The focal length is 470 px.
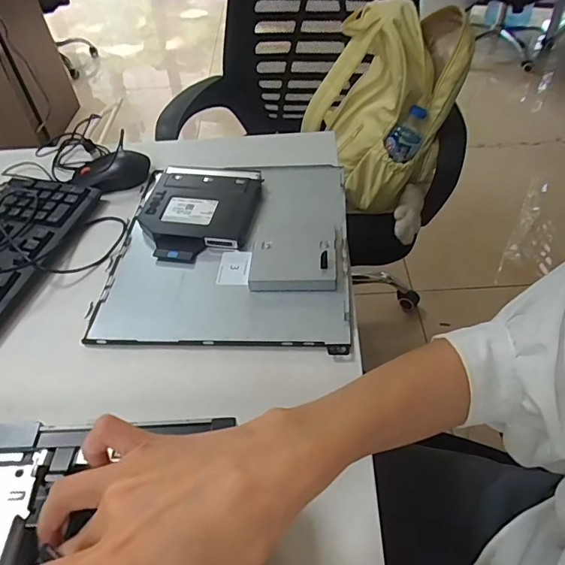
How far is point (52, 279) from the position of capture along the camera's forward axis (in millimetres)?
530

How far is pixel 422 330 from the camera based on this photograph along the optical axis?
1391 millimetres

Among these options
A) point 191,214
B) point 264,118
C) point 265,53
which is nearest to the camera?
point 191,214

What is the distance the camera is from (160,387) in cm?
43.5

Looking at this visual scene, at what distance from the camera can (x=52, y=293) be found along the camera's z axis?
0.520m

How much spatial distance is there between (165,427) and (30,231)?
0.374 meters

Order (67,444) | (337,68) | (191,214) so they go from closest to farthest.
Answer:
(67,444)
(191,214)
(337,68)

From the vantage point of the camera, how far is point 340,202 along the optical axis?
57.3 centimetres

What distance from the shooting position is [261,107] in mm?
1209

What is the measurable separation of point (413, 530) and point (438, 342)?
34.2 cm

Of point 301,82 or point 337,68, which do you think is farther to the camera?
point 301,82

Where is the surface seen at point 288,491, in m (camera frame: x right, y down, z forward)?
(0.003, 0.105, 0.234)

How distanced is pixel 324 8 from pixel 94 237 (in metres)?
0.909

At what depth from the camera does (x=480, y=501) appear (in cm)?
57.9

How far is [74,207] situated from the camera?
59.4 cm

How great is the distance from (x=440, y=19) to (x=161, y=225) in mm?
743

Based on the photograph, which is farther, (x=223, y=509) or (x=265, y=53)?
(x=265, y=53)

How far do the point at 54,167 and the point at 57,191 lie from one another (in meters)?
0.100

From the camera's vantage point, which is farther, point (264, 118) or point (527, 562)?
point (264, 118)

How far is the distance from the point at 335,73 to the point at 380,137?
14.3cm

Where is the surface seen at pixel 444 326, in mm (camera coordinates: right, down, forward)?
(491, 133, 1417)

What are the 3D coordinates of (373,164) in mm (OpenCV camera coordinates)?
(171, -222, 882)

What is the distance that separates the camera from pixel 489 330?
0.357m
